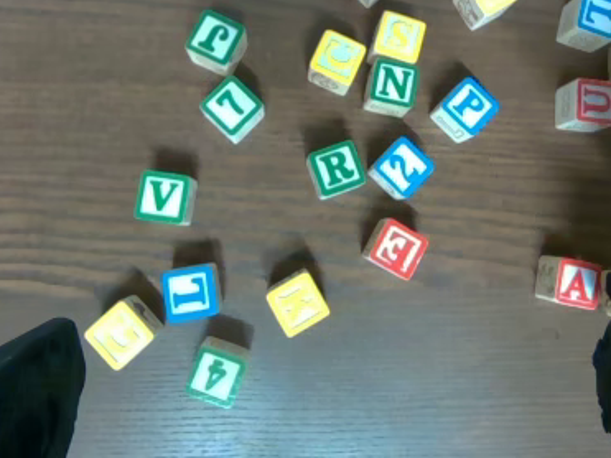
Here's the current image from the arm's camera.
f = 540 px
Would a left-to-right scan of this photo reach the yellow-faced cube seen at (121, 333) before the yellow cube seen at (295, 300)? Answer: Yes.
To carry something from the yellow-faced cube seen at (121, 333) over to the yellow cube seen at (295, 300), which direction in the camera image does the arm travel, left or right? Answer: Right.
